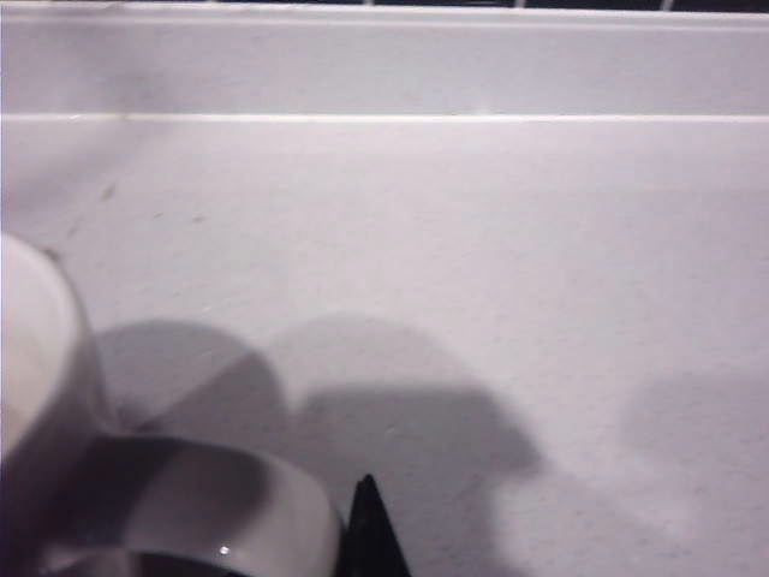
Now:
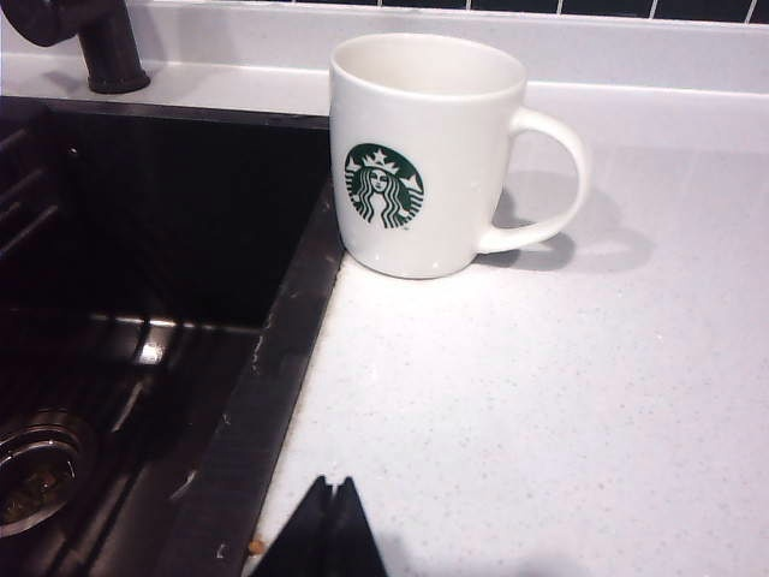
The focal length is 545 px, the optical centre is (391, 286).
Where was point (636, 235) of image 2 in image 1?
out of view
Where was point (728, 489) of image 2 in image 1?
out of view
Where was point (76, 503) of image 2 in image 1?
out of view
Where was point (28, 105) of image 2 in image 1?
out of view
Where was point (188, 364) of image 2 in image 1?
out of view
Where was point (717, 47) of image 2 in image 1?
[625, 51]
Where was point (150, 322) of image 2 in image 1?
out of view
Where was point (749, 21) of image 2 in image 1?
[673, 4]
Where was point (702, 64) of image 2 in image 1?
[601, 78]
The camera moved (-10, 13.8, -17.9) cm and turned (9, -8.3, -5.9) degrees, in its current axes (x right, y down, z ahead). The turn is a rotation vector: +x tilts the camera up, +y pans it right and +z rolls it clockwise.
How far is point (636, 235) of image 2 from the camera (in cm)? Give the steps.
In image 1: out of view, so can't triangulate
Estimated depth ≈ 30.5 cm
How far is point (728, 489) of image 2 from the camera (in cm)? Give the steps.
In image 1: out of view, so can't triangulate
Estimated depth ≈ 18.4 cm
